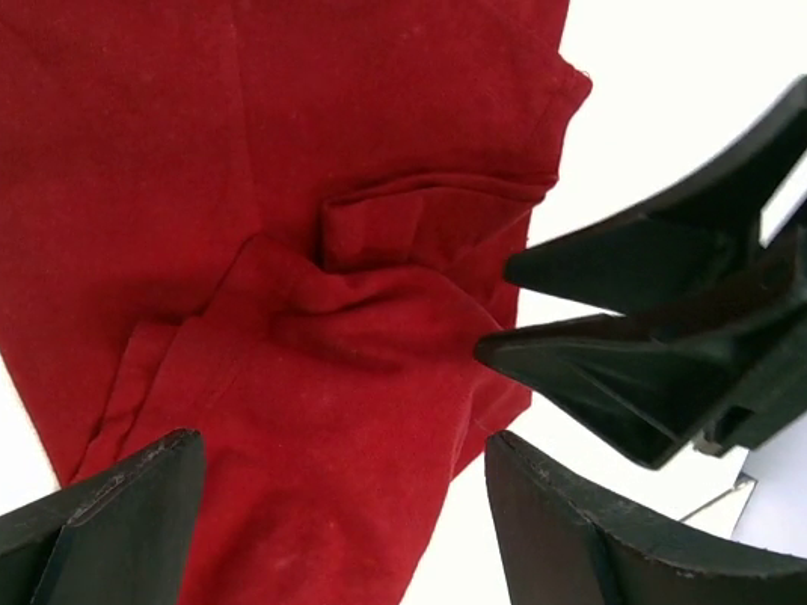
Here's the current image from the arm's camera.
What is the separation between the fingertips and the red cloth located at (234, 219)?
about 0.106 meters
